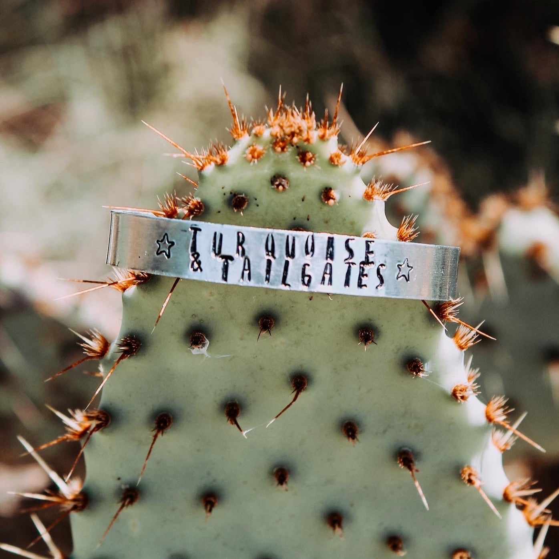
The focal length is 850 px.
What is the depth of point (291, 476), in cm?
17.2
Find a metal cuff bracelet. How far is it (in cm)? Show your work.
Position in the image: (283, 258)
Edge pixels: (109, 241), (456, 277)
Apparent span = sqrt((456 - 109)**2 + (277 - 241)**2) = 349 px
True span ~ 6.2 cm
Depth = focal length * true span / apparent span = 850 * 6.2 / 349 = 15.1 cm
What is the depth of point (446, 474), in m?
0.17
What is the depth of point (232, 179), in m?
0.16
